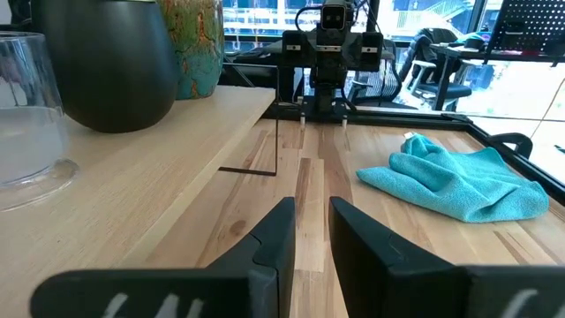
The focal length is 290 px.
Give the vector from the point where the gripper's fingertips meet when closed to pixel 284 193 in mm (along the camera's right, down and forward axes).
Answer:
(-16, 33, 336)

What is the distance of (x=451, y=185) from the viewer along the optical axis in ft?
1.344

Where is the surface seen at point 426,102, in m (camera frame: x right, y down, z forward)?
(1.573, -0.643, 3.246)

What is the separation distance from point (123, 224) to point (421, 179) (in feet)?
1.405

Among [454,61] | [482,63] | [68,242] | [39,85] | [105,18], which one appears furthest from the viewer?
[454,61]

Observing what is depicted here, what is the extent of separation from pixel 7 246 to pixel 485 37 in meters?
2.796

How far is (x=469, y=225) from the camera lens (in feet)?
1.262

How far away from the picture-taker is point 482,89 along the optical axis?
339.9 centimetres

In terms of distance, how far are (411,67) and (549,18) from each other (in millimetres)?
1514

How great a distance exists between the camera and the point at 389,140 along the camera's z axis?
65.8 centimetres

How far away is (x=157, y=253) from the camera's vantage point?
0.324 meters

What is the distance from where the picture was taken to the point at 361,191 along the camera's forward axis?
0.458 meters

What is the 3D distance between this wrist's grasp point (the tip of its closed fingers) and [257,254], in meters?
0.050

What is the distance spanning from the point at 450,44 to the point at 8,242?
3082 mm

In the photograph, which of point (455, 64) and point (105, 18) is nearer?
point (105, 18)

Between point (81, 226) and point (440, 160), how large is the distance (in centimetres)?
49.6

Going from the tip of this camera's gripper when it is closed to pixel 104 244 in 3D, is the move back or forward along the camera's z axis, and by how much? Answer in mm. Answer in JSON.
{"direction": "forward", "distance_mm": 21}

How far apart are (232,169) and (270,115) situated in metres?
0.300

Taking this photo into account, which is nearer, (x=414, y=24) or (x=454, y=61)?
(x=454, y=61)

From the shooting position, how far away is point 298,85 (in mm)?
1068

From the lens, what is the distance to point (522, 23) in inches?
76.41

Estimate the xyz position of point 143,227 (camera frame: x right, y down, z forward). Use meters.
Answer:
(-0.071, 0.033, 0.140)

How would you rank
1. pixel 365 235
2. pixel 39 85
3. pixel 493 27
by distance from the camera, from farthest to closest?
pixel 493 27 → pixel 39 85 → pixel 365 235

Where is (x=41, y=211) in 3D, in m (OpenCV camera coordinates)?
(-0.132, 0.028, 0.152)

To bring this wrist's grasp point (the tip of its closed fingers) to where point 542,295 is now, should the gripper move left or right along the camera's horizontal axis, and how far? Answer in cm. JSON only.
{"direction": "right", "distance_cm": 2.1}

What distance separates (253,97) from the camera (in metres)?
0.380
